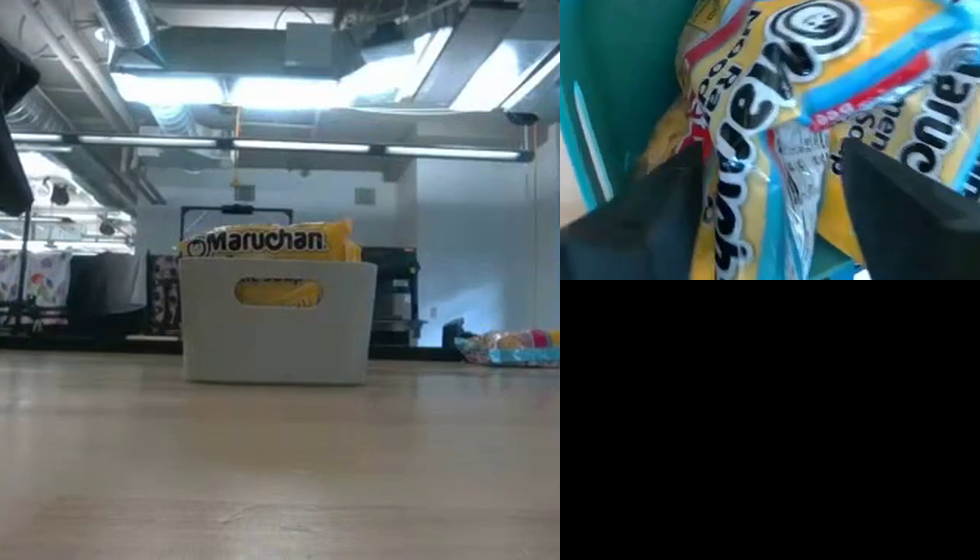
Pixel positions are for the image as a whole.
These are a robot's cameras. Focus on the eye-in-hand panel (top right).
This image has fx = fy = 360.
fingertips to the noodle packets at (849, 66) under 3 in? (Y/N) Y
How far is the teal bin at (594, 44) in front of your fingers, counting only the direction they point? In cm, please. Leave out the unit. 6.1
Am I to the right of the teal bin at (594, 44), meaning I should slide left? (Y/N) Y
